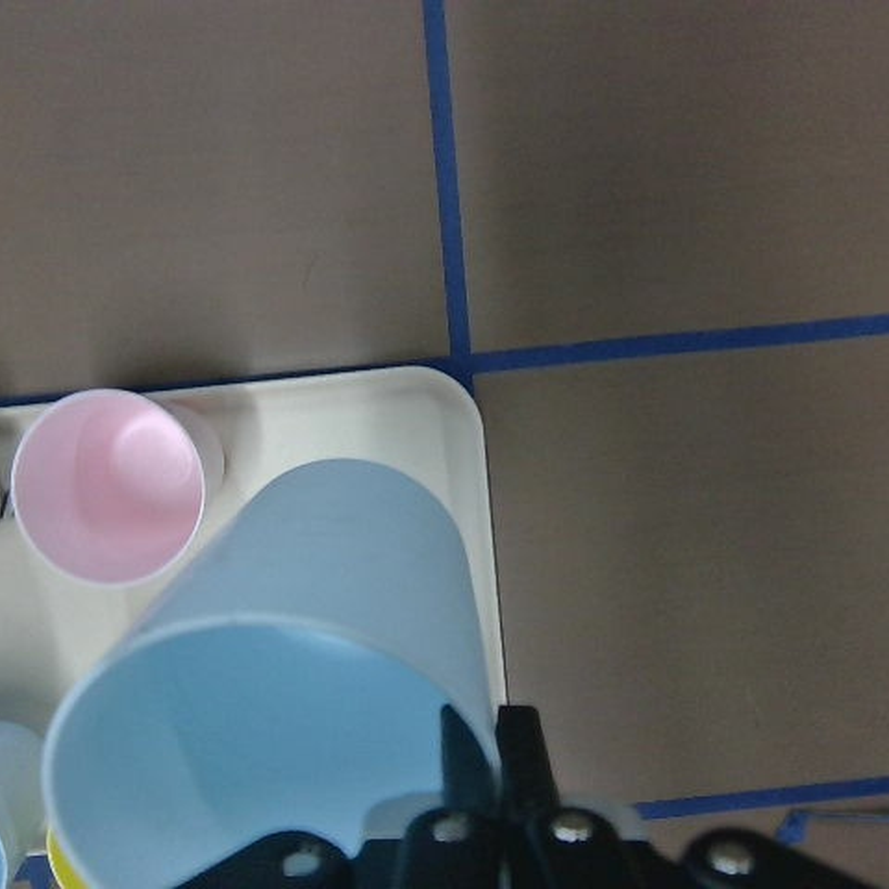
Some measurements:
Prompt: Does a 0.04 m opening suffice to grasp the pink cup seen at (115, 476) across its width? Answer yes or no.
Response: no

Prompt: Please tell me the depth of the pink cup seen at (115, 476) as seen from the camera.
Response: 0.425 m

